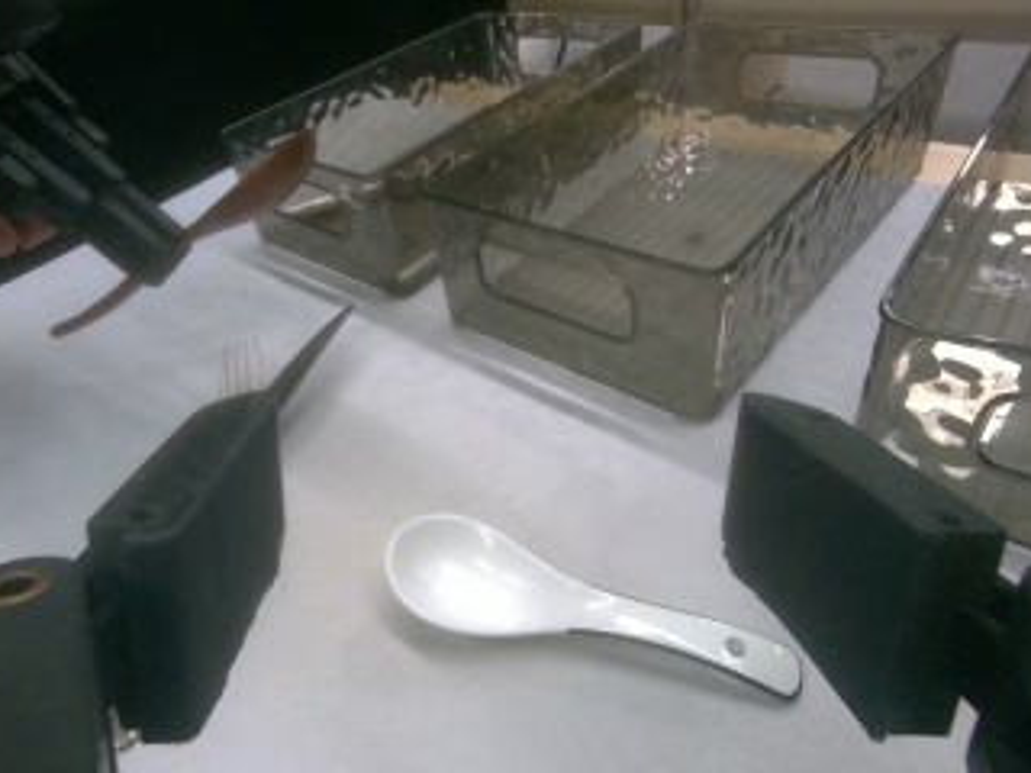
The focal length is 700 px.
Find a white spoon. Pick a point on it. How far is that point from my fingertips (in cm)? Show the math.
Where the fingertips would meet: at (495, 441), depth ≈ 11.2 cm
White spoon: at (472, 581), depth ≈ 24.9 cm
Forward = object depth - fingertip depth = 24.9 - 11.2 = 13.7 cm
Right of the fingertips ≈ 0.3 cm
Down from the fingertips ≈ 6.0 cm
Total distance = √(forward² + right² + down²) = √(13.7² + 0.3² + 6.0²) = 15.0 cm
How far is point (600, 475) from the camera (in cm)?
28.4
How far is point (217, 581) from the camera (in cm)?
7.2
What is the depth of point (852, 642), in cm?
7.9
